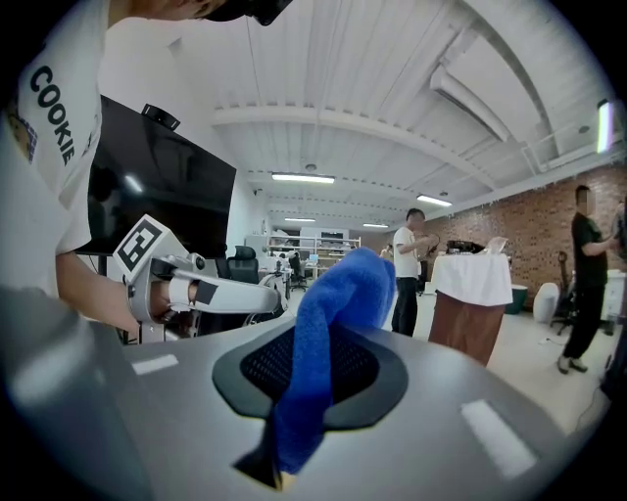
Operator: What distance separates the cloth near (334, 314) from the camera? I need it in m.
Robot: It's 0.09 metres away.
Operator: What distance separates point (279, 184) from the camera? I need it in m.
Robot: It's 3.64 metres away.
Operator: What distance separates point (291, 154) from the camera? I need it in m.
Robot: It's 2.51 metres away.
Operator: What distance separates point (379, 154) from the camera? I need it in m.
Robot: It's 2.32 metres away.
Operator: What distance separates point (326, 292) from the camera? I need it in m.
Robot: It's 0.09 metres away.
